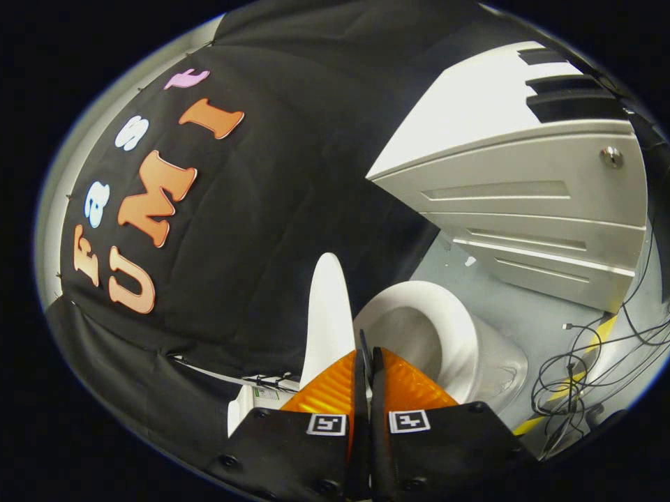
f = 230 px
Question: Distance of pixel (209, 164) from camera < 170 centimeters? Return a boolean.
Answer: True

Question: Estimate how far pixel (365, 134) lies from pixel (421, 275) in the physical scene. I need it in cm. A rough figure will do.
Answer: 87 centimeters

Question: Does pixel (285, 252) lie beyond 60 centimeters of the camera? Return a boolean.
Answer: True

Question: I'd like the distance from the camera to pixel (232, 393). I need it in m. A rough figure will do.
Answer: 0.98 meters

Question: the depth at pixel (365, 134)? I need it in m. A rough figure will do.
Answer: 0.99 meters

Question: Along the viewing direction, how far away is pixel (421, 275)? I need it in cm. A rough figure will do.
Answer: 110 centimeters

